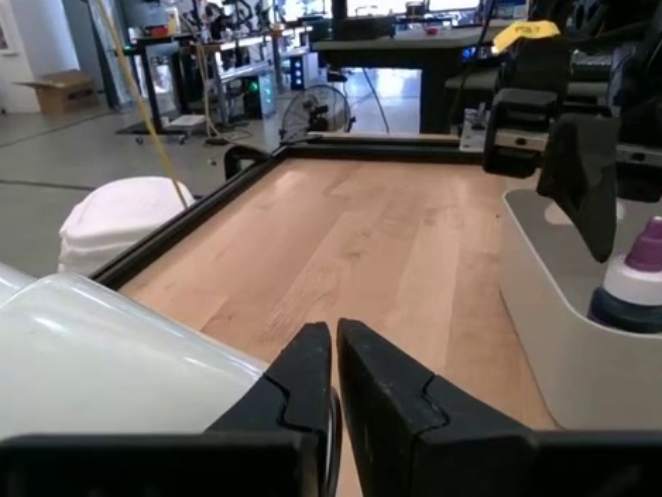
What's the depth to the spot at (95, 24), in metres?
4.74
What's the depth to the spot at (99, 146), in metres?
3.93
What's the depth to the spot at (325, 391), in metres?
0.07
